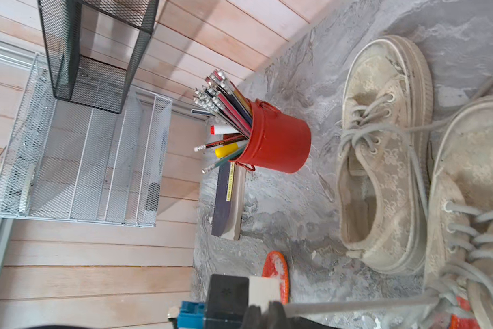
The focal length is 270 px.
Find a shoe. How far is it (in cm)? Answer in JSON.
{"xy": [388, 91], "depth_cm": 29.1}
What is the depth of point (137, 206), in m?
0.675
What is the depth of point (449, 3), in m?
0.304
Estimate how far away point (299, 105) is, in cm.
50.0
